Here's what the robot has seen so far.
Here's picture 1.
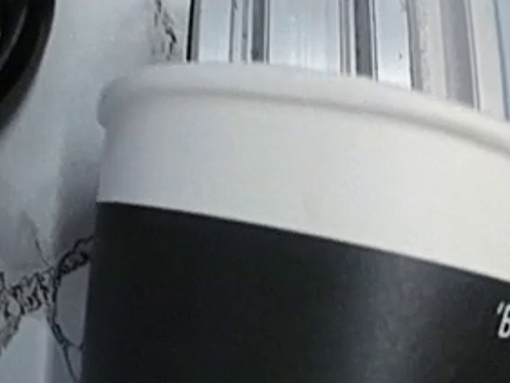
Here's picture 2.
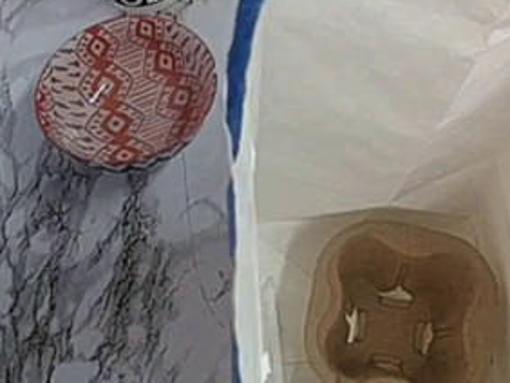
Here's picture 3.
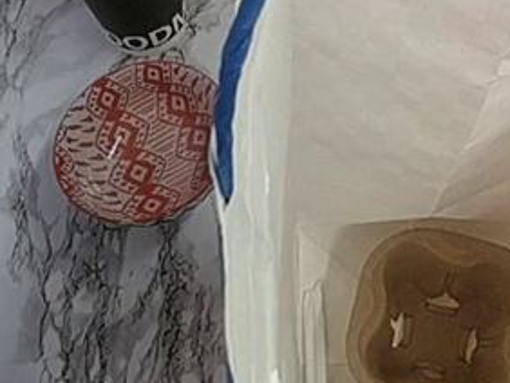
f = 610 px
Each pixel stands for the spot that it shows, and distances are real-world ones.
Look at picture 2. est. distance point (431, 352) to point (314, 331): 8.1 cm
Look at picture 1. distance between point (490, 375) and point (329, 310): 2.4 cm
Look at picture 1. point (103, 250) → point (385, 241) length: 3.8 cm
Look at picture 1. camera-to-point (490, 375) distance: 6.9 cm
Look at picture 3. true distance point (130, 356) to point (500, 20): 29.2 cm
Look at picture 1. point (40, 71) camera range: 14.4 cm
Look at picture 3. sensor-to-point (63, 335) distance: 38.6 cm
